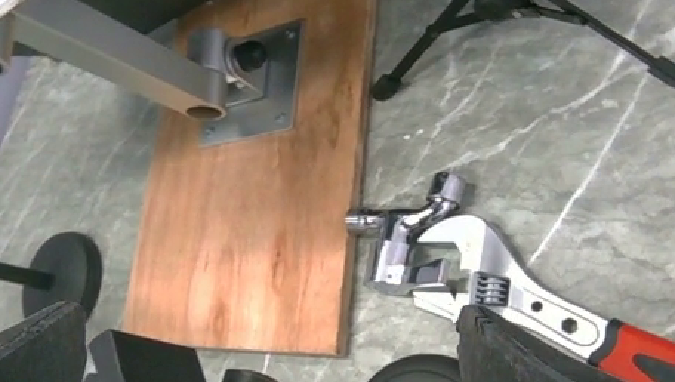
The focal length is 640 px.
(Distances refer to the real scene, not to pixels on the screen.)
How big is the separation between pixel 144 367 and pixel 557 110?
0.994 ft

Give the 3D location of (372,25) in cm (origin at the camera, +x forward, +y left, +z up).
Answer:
(50.8, -2.6, 12.7)

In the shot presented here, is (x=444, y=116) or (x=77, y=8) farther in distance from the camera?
(x=444, y=116)

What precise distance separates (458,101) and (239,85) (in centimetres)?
17.9

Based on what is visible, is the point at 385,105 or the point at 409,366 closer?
the point at 409,366

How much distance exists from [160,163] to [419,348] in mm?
304

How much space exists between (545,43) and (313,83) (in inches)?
6.84

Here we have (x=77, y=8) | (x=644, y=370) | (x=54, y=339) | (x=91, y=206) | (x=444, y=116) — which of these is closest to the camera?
(x=54, y=339)

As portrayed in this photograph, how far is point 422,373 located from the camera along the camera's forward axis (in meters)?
0.386

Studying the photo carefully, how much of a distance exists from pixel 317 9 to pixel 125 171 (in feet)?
0.823

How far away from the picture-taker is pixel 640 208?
0.366m

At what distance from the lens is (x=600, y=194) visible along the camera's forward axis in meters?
0.381

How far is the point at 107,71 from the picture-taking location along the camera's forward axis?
16.57 inches

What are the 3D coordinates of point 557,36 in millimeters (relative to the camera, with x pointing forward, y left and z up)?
(428, -140, 98)

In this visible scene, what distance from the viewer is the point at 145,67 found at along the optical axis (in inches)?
16.86

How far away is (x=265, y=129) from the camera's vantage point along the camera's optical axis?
1.702 ft

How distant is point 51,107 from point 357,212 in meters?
0.479

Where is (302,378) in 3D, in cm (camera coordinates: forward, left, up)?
(44.4, 2.5, -13.2)

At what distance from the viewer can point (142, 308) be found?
0.536m

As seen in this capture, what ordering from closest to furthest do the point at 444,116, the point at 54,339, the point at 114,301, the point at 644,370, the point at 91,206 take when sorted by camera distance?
the point at 54,339 < the point at 644,370 < the point at 444,116 < the point at 114,301 < the point at 91,206

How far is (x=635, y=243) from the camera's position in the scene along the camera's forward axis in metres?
0.361

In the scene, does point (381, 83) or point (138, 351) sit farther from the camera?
point (381, 83)

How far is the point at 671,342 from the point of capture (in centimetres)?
32.6
